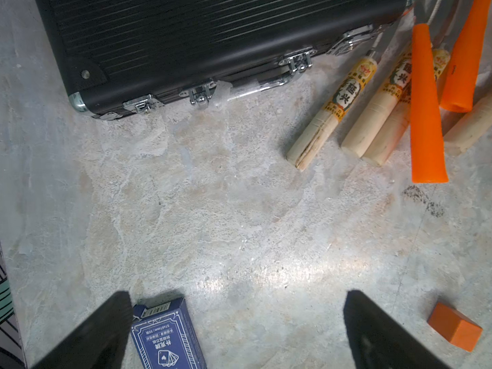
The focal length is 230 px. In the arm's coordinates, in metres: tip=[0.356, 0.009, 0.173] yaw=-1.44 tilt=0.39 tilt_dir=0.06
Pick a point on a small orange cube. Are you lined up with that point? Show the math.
Small orange cube: pixel (455, 327)
Spot straight below the gripper: (233, 204)
Offset right in the image ≈ 0.245 m
Offset up in the image ≈ -0.127 m
Image right, in the arm's axes = (cos(yaw), sin(yaw)) = (cos(-1.44), sin(-1.44)) = (0.130, -0.991)
Image up, in the arm's axes = (-sin(yaw), cos(yaw)) = (0.991, 0.130)
Move = offset right * image right + offset up * image up = 0.245 * (0.130, -0.991) + (-0.127) * (0.991, 0.130) = (-0.094, -0.259) m
New position = tip + move = (0.356, 0.009) + (-0.094, -0.259) = (0.262, -0.250) m
Distance to move = sqrt((-0.094)^2 + (-0.259)^2) = 0.276 m
Lined up (within 0.02 m)? 0.276 >= 0.02, so no
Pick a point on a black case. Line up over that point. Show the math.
Black case: pixel (154, 30)
Spot straight below the gripper: (233, 204)
Offset right in the image ≈ -0.061 m
Offset up in the image ≈ 0.146 m
Image right, in the arm's axes = (cos(yaw), sin(yaw)) = (cos(-1.44), sin(-1.44)) = (0.130, -0.991)
Image up, in the arm's axes = (-sin(yaw), cos(yaw)) = (0.991, 0.130)
Move = offset right * image right + offset up * image up = -0.061 * (0.130, -0.991) + 0.146 * (0.991, 0.130) = (0.137, 0.079) m
New position = tip + move = (0.356, 0.009) + (0.137, 0.079) = (0.493, 0.088) m
Distance to move = sqrt(0.137^2 + 0.079^2) = 0.158 m
Lined up before the move (within 0.02 m)? 0.158 >= 0.02, so no
